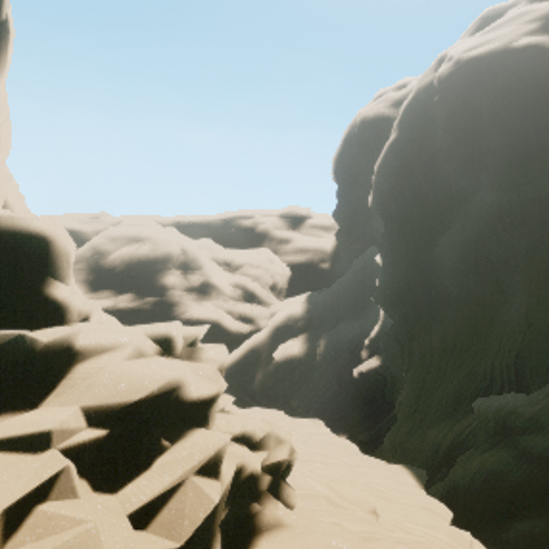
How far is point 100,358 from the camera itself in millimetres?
6263

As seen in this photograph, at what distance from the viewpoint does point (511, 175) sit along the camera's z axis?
32.8m

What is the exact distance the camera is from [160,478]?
5.38 metres

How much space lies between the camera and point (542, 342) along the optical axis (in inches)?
1223

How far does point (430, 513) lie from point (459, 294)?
25.4 meters

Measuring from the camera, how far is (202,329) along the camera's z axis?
24.7 ft

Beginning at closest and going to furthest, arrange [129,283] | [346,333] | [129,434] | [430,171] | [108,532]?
1. [108,532]
2. [129,434]
3. [430,171]
4. [346,333]
5. [129,283]

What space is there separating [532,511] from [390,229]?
34737 mm

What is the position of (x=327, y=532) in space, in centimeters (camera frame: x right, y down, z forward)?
(68, 283, 733)

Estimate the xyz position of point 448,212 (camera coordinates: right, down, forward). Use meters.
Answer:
(13.15, -4.72, 44.30)

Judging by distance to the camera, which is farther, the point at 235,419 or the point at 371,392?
the point at 371,392

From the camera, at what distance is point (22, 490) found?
4474mm

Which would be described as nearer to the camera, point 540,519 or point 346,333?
point 540,519

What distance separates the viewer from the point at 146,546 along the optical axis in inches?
187

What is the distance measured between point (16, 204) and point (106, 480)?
2448cm

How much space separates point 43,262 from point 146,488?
2413 millimetres

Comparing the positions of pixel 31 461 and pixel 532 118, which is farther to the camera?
pixel 532 118

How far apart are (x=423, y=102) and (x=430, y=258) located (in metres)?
12.3

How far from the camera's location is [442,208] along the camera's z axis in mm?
45186

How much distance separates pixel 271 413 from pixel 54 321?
22.5 m

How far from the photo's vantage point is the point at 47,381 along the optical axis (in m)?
5.89

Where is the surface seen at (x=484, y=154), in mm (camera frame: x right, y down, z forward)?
(14010, -7978, 38319)

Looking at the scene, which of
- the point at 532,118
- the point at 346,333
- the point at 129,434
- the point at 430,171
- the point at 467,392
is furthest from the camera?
the point at 346,333
